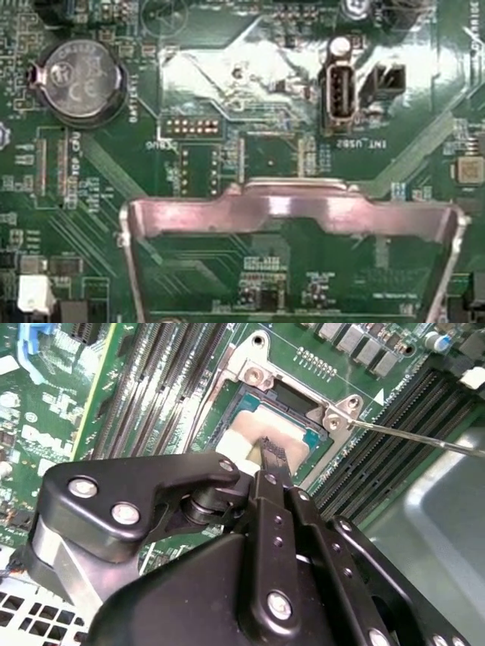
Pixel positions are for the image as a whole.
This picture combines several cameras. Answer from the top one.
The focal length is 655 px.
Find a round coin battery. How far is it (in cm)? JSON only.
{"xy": [85, 80], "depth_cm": 16.4}
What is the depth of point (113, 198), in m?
0.169
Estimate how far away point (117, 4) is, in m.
0.171
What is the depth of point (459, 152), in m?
0.168
